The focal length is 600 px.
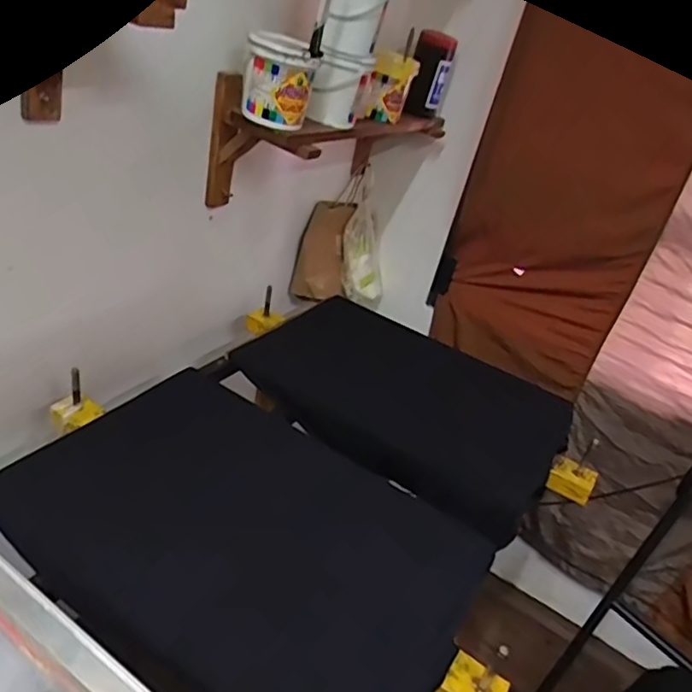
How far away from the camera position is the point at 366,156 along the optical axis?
1498 mm

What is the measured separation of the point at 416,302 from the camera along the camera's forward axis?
1632 mm

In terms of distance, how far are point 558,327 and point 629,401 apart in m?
0.26

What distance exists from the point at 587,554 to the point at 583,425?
1.295 ft

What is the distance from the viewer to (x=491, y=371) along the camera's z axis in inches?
51.01

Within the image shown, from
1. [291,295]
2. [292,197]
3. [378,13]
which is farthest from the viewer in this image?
[291,295]

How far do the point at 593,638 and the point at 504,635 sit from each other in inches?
10.43

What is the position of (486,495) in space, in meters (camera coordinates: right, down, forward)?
(0.331, 0.353, 1.407)

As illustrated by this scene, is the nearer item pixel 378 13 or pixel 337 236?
pixel 378 13

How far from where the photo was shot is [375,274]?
64.35 inches

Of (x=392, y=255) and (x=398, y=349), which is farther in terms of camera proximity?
(x=392, y=255)

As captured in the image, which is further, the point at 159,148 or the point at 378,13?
the point at 159,148

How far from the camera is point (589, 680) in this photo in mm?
1674

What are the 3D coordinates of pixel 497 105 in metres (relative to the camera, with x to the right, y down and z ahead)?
(0.329, -0.521, 1.296)

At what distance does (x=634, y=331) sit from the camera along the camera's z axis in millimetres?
1435

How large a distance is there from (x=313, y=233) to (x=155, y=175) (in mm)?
417

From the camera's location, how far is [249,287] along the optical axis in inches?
56.22

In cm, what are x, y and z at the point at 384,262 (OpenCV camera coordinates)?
(10.3, -22.5, 161.9)

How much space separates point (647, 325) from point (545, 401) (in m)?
0.38

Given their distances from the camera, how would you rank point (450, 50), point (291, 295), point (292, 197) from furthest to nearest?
point (291, 295) > point (292, 197) > point (450, 50)

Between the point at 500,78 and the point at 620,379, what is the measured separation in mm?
786

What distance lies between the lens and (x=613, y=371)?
1503 millimetres

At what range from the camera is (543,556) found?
1.78 m
